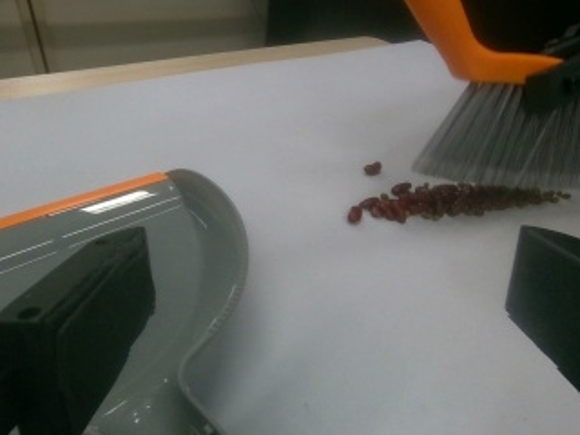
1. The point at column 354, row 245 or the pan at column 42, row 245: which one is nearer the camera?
The pan at column 42, row 245
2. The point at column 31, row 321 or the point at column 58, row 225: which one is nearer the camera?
The point at column 31, row 321
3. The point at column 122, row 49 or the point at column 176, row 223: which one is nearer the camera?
The point at column 176, row 223
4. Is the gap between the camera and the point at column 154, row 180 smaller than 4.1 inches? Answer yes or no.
No
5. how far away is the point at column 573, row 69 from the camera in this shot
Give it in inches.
8.5 inches
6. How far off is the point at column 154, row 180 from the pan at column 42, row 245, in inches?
2.9 inches
